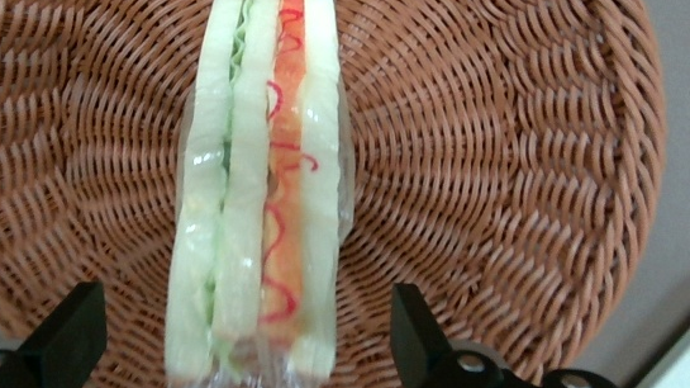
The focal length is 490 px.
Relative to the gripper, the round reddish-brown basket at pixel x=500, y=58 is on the right.
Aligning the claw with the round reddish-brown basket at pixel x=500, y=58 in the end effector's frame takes 10.9 cm right and 7.6 cm up.
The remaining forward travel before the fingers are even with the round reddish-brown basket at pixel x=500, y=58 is 7.1 cm.
